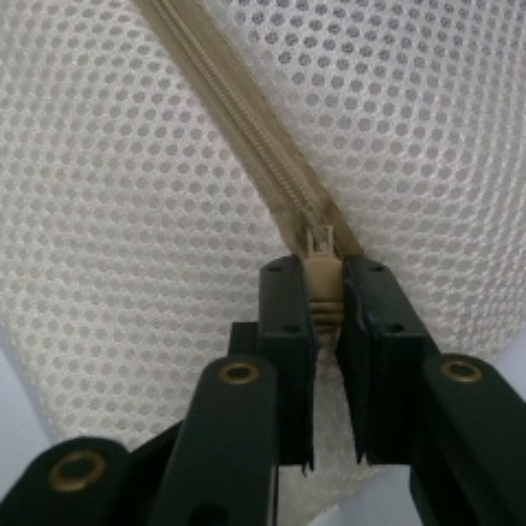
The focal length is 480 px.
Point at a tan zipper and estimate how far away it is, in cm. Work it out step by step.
Location: (316, 233)
Endpoints: (228, 139), (271, 112)
Size in pixels = sqrt((271 - 228)^2 + (139 - 112)^2) = 51 px
Physical size ≈ 1.1 cm
Depth = focal length * physical size / size in pixels = 480 * 1.1 / 51 = 10.4 cm
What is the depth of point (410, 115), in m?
0.10
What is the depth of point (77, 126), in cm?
11.3
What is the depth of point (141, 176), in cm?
10.7
